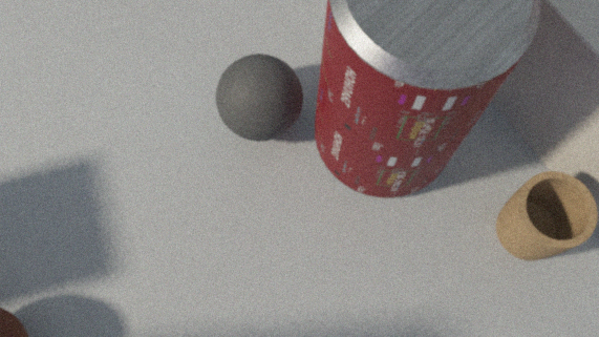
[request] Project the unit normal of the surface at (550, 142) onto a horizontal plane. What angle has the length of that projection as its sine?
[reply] 90°
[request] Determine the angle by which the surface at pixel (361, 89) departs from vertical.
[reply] 0°
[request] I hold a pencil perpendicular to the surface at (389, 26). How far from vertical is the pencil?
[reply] 0°
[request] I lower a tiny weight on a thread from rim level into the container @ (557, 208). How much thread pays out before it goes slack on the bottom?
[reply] 3 centimetres
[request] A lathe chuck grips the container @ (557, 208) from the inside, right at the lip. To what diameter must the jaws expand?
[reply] 3 centimetres
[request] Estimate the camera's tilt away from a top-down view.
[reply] 19°
